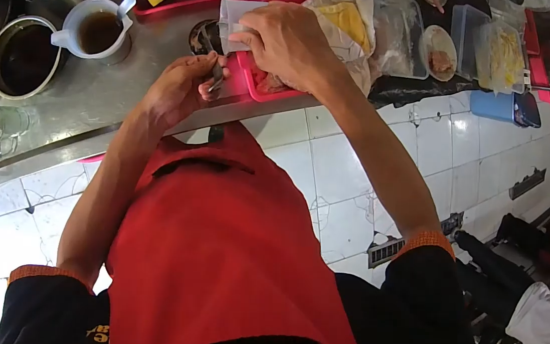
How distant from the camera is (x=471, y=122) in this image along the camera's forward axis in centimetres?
215.9

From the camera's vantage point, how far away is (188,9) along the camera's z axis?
0.706m

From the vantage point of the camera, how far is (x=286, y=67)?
35.3cm

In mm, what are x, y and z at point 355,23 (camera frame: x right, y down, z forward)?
(178, -304, 574)

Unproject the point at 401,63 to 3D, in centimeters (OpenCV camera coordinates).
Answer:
(38.0, -31.4, 81.2)

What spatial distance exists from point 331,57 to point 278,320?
29.3cm

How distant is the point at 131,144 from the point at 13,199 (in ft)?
4.898

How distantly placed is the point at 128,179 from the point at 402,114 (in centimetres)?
185.0

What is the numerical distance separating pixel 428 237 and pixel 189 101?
0.374m

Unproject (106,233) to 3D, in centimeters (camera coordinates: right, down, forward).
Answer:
(-23.5, 8.5, 38.3)

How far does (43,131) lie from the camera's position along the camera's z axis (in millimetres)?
599

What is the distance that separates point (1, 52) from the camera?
0.463m

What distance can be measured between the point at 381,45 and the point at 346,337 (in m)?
0.666

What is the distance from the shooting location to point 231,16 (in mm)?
401

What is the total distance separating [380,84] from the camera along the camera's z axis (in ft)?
2.568

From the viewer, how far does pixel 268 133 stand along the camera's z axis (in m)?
1.710

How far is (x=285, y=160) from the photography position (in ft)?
5.813
